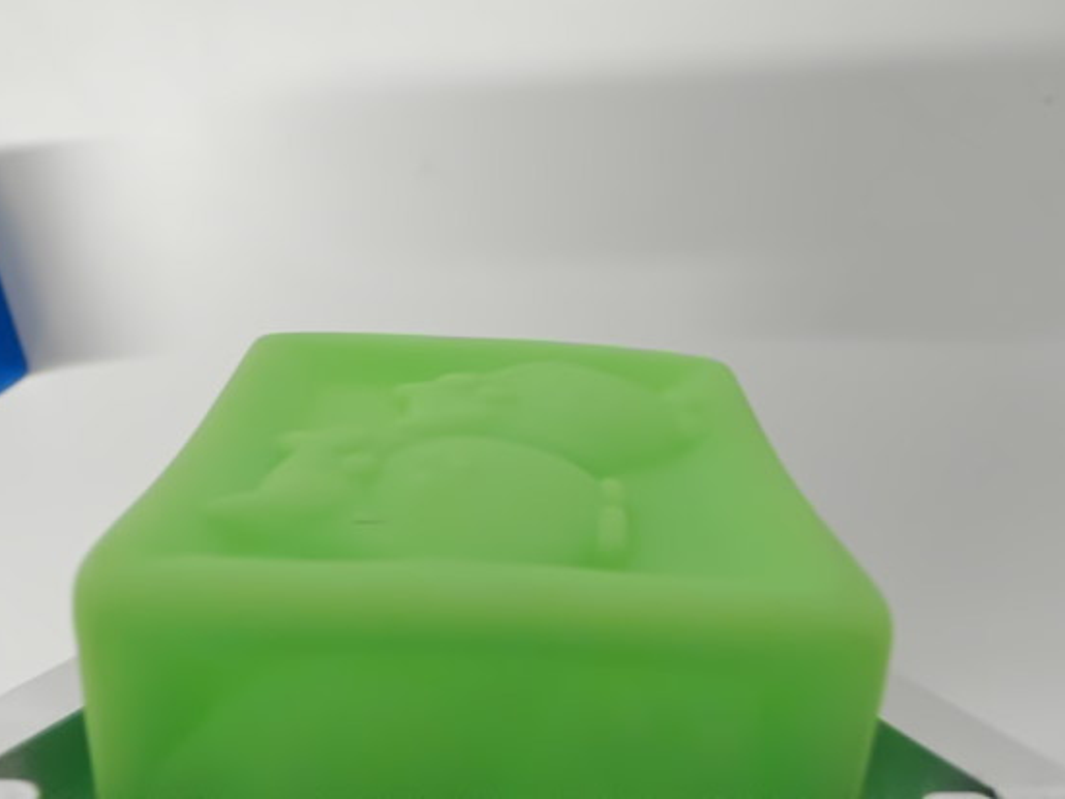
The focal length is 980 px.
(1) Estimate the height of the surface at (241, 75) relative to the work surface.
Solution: 0.0cm
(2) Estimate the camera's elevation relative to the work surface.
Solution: 23.6cm
